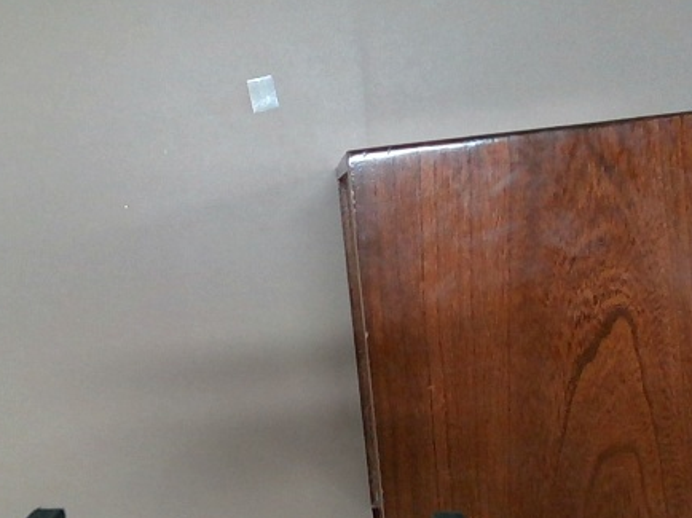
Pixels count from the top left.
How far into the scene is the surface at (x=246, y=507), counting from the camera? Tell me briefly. The surface at (x=246, y=507) lies at roughly 60.4 cm from the camera.
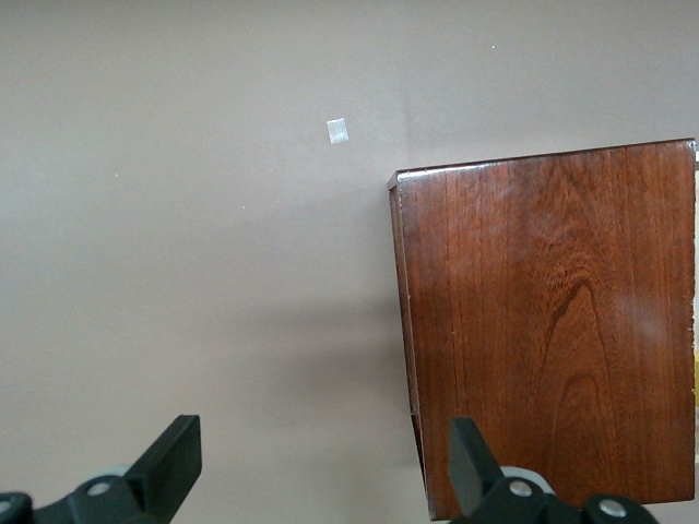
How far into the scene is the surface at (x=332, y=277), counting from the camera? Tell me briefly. The surface at (x=332, y=277) lies at roughly 59.3 cm from the camera.
